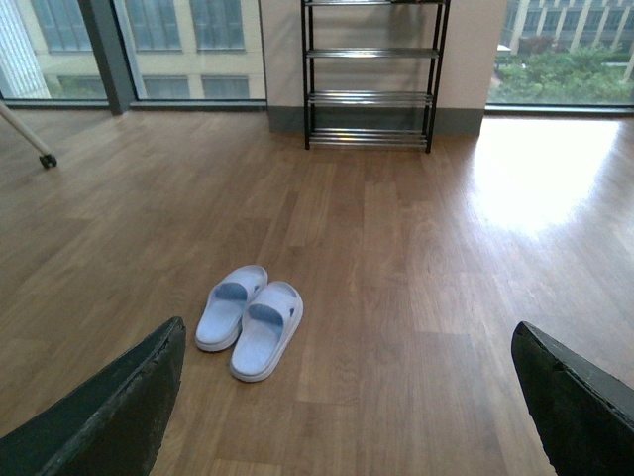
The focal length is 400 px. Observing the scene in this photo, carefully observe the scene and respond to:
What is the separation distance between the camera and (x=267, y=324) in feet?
2.483

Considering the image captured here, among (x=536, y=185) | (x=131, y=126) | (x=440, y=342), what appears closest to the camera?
(x=440, y=342)

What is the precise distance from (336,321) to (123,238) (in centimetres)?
66.1

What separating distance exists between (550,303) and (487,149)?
0.992 meters

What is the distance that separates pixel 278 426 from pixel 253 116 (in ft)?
5.873

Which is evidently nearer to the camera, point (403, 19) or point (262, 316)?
point (262, 316)

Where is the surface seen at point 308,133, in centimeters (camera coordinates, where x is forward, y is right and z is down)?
(170.4, -3.8, -47.2)

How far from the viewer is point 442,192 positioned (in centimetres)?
131.8

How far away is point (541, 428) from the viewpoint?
8.7cm

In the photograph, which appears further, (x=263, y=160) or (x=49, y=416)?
(x=263, y=160)

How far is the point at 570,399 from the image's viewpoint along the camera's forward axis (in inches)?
3.09

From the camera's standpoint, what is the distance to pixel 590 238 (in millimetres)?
1078

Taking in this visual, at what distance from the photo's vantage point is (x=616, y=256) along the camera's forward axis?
1008mm

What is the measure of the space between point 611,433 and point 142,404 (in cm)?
8.8

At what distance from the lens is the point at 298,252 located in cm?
102.3

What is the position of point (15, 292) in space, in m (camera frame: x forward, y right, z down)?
(0.899, -0.696, 0.113)

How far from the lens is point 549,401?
8.5 cm
